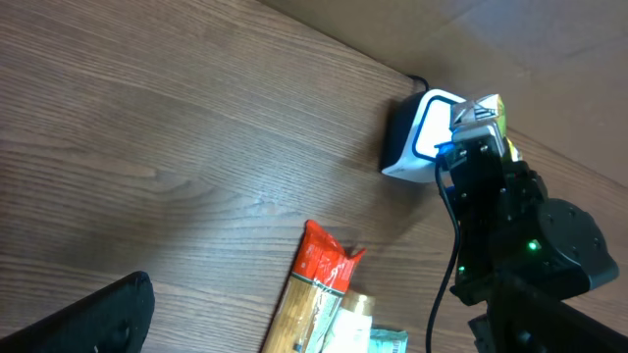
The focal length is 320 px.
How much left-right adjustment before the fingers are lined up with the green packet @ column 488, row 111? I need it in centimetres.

18.5 cm to the right

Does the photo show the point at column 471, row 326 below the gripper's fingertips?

yes

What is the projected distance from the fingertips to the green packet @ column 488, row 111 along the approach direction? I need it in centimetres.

26.6 cm

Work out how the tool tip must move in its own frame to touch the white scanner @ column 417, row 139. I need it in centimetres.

13.7 cm to the right / 7.0 cm down / 33.6 cm forward

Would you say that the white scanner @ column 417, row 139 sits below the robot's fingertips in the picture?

no

